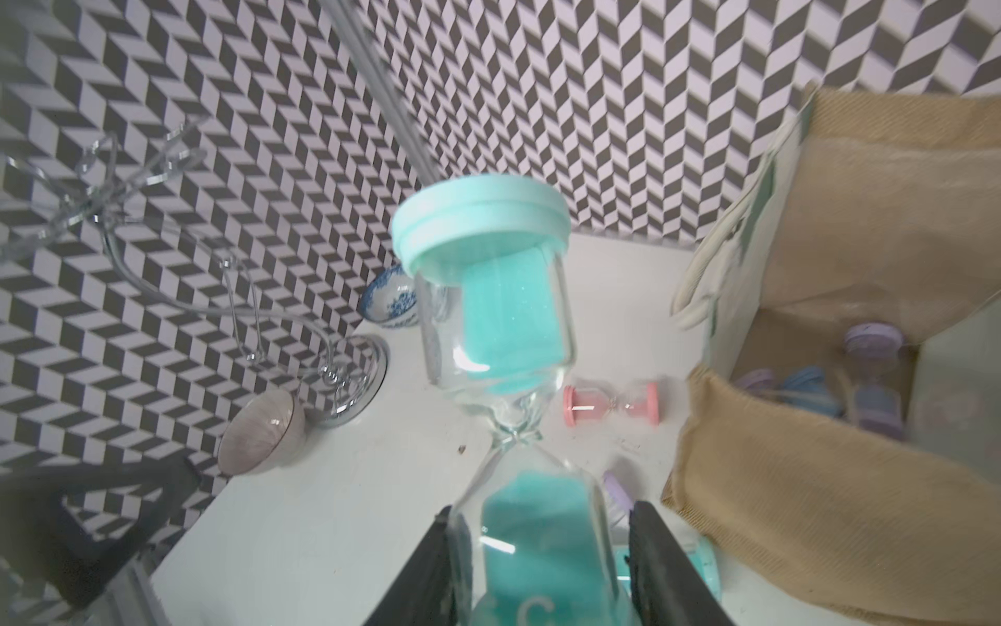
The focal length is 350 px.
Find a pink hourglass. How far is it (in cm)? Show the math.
Location: (589, 402)
Endpoints: (563, 404), (658, 403)
Span in pixels = √((658 - 563)² + (404 - 403)²) = 95 px
Real span ≈ 9.8 cm
Depth = focal length × real span / span in pixels = 350 × 9.8 / 95 = 36.1 cm
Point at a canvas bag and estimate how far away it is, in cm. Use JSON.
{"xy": [860, 231], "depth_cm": 27.8}
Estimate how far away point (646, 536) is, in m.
0.078
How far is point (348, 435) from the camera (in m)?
0.478
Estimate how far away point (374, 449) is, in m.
0.453
